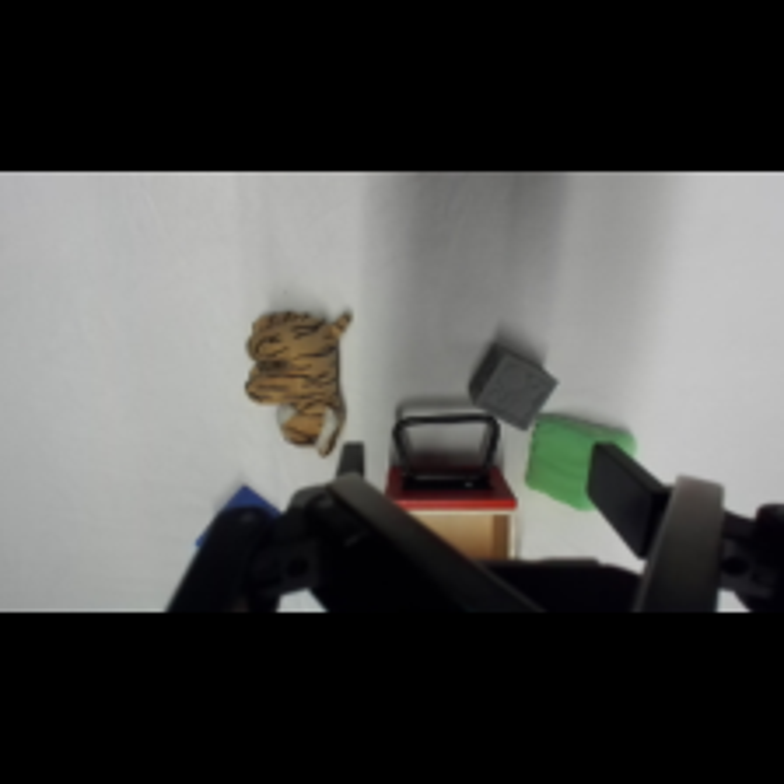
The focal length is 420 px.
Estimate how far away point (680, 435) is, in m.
0.44
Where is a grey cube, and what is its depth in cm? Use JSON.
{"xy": [512, 379], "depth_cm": 38.3}
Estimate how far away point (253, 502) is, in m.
0.48
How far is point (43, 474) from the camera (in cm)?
48.2
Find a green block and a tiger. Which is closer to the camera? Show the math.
Green block: pixel (575, 460), depth ≈ 41.7 cm
Tiger: pixel (295, 372), depth ≈ 37.6 cm
Compare the depths: 37.6 < 41.7
Answer: tiger
